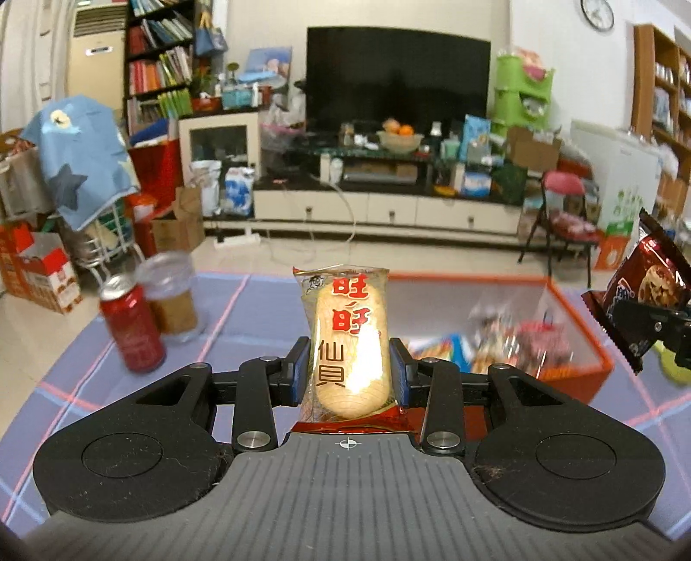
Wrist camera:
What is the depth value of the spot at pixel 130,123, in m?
around 1.624 metres
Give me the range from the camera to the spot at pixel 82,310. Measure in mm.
around 1002 millimetres
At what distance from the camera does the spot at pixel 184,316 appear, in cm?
around 37.7 centimetres
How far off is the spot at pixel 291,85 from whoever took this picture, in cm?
around 178.0 centimetres
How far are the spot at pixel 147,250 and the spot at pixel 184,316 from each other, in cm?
around 133.8 centimetres
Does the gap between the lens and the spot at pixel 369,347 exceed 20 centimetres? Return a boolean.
false
